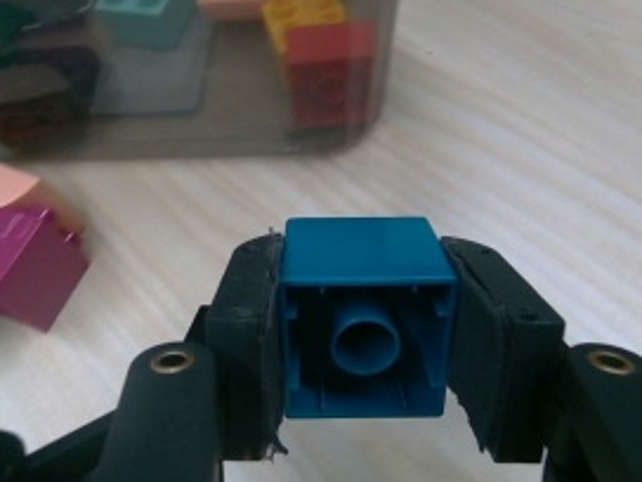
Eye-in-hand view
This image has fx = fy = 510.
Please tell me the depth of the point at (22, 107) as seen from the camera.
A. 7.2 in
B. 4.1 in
A
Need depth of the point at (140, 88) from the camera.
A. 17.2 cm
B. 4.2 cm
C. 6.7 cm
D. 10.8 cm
A
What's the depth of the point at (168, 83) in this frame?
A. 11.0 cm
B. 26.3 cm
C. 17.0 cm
C
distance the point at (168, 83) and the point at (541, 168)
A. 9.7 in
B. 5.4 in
B
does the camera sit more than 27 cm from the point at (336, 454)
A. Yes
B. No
B
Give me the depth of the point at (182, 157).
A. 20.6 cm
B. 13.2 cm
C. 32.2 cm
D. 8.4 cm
A
